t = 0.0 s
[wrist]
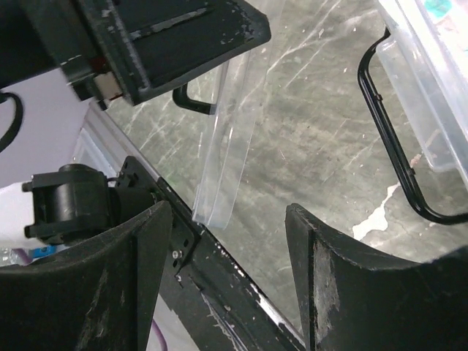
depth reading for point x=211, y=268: 341mm
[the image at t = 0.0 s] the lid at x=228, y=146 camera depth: 341mm
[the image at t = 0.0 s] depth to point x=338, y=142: 258mm
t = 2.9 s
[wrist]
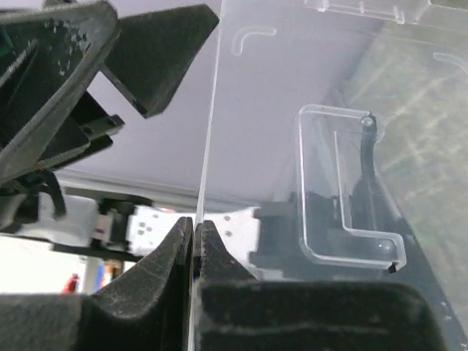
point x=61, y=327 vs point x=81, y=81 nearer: point x=61, y=327
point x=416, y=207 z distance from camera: 420mm
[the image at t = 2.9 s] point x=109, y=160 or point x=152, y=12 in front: point x=152, y=12
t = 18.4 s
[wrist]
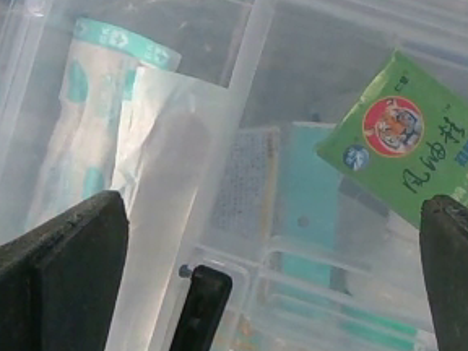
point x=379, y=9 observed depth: 153mm
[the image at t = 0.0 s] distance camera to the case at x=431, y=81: 114mm
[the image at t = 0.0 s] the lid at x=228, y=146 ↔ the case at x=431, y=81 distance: 245mm
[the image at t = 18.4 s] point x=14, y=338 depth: 99mm
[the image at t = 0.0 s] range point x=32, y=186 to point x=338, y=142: 302mm
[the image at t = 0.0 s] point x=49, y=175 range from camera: 296mm
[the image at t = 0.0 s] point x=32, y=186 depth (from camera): 286mm
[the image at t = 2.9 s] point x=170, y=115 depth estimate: 642mm
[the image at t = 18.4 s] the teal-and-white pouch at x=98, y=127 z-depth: 167mm
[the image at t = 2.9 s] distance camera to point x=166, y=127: 661mm
